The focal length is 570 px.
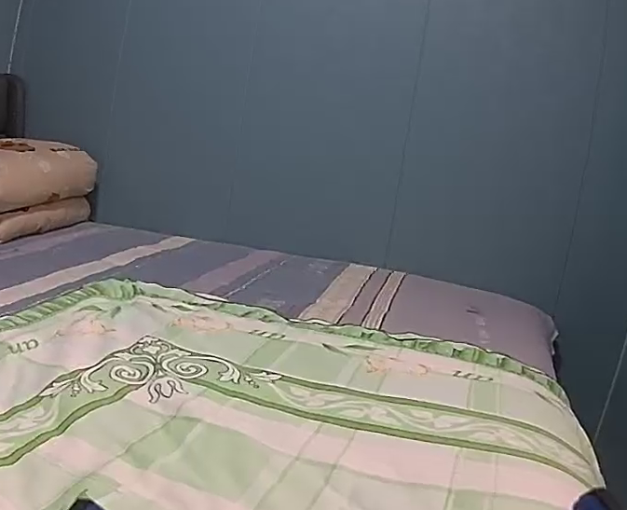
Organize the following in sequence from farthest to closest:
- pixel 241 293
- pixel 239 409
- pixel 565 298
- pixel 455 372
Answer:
pixel 565 298
pixel 241 293
pixel 455 372
pixel 239 409

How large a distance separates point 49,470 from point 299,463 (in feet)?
0.881

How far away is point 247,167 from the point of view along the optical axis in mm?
2054

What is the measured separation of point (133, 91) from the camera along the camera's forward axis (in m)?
2.159

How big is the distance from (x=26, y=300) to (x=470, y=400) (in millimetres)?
938

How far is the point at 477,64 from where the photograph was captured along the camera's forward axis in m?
1.768

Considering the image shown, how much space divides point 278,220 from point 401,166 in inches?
18.75

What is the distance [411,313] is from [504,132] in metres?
0.767

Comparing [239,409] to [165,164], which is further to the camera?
[165,164]

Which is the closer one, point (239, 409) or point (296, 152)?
point (239, 409)

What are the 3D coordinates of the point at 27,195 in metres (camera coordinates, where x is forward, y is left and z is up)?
(1.786, 0.975, 0.231)

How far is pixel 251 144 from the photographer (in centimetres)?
203.9

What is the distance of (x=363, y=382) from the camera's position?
0.804 metres

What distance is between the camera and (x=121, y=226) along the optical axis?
224.5 cm

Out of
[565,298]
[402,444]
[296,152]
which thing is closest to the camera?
[402,444]

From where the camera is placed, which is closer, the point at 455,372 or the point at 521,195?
the point at 455,372

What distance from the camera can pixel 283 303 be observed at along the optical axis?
4.504ft

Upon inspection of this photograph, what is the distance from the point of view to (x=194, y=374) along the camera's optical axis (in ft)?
2.611

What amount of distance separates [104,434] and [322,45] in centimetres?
164.1

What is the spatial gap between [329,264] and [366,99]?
0.576 m

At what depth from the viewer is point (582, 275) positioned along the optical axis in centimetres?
173.8

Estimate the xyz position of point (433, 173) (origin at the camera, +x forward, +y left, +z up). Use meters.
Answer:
(1.858, -0.393, 0.274)

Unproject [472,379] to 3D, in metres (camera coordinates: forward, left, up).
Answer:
(0.847, -0.247, -0.188)
